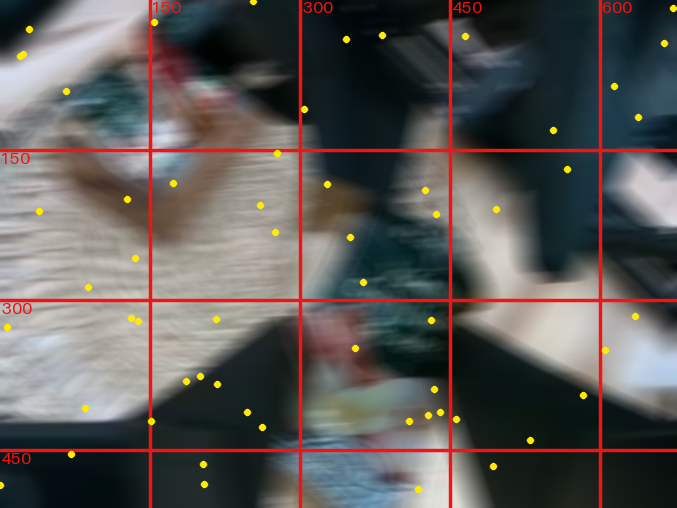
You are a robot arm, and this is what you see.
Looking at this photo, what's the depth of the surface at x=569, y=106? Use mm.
73

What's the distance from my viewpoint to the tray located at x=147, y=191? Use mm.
269

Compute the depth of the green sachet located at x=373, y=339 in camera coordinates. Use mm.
91

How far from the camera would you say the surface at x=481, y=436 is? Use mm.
81

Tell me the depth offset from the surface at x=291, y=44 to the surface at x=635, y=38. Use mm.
-32

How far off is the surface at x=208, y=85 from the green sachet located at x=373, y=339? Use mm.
287

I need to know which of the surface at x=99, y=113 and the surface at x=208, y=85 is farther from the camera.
surface at x=208, y=85

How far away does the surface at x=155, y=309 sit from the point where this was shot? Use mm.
303

